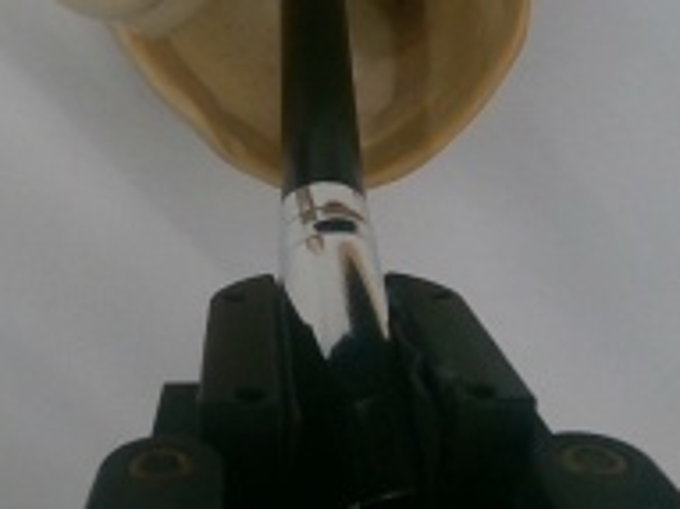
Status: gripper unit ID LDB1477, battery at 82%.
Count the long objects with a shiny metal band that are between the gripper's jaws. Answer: There is one.
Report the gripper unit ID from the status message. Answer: The gripper unit ID is LDB1477.
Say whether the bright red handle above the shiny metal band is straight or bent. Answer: It's straight, but dark, not bright red.
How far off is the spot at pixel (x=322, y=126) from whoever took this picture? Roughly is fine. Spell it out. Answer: Thirteen centimetres.
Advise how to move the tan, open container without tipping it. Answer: Remove or steady the long object leaning over it, then grip the container gently by its sides and keep it level.
